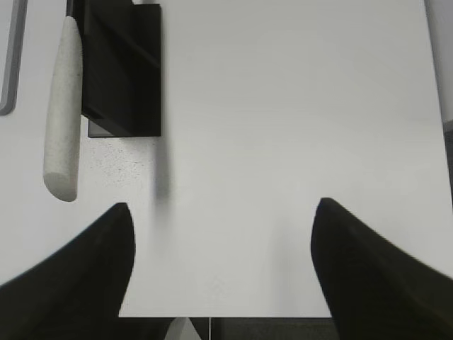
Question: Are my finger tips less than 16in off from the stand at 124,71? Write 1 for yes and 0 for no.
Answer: 1

